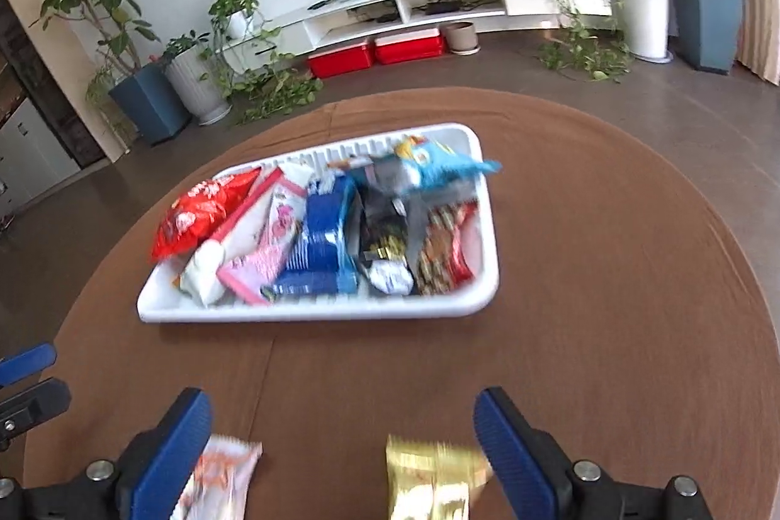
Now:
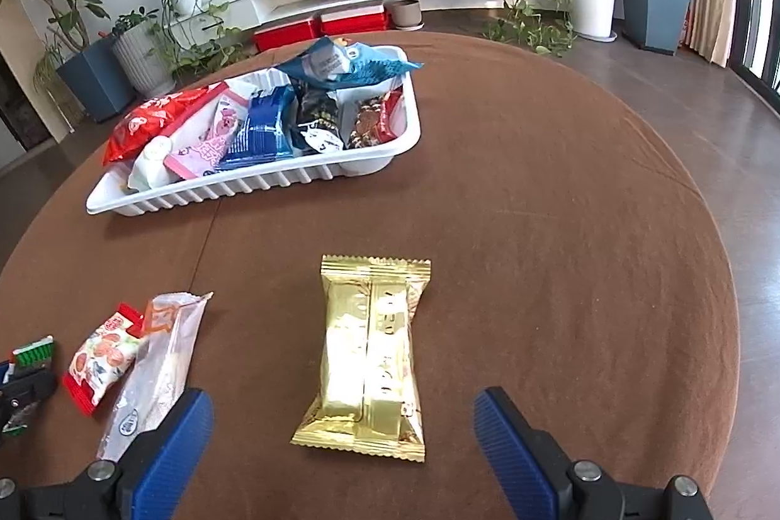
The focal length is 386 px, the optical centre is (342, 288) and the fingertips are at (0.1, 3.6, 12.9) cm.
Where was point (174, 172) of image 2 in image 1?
[229, 286]
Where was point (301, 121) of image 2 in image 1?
[366, 245]
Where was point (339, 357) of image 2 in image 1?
out of view
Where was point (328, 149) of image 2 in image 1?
[396, 289]
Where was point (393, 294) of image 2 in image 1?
[455, 489]
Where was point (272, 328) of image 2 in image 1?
[334, 491]
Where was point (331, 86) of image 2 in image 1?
[397, 197]
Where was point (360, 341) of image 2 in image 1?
out of view
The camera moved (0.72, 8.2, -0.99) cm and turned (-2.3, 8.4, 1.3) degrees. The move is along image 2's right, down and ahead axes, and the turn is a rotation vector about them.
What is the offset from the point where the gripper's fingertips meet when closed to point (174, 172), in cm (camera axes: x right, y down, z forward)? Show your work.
In image 1: (229, 286)
Lens distortion: too large to triangulate
Estimated depth ≈ 28.9 cm
Right of the camera ≈ -14.0 cm
Down from the camera ≈ -9.6 cm
Offset = (right, down, depth) − fingertips = (-14.0, -9.6, 28.9) − (0.1, 3.6, 12.9) = (-14.1, -13.2, 16.0) cm
Between the fingers? no
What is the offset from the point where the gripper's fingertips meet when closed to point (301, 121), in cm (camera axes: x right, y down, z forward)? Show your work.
In image 1: (366, 245)
Lens distortion: too large to triangulate
Estimated depth ≈ 26.7 cm
Right of the camera ≈ -3.0 cm
Down from the camera ≈ -12.4 cm
Offset = (right, down, depth) − fingertips = (-3.0, -12.4, 26.7) − (0.1, 3.6, 12.9) = (-3.1, -16.0, 13.8) cm
Between the fingers? no
